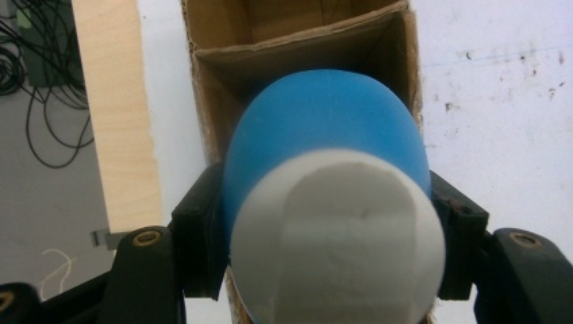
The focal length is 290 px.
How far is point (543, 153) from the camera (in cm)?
27.1
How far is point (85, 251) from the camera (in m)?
1.084
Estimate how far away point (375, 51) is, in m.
0.161
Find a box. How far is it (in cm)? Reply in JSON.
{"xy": [261, 26], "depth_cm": 28.4}
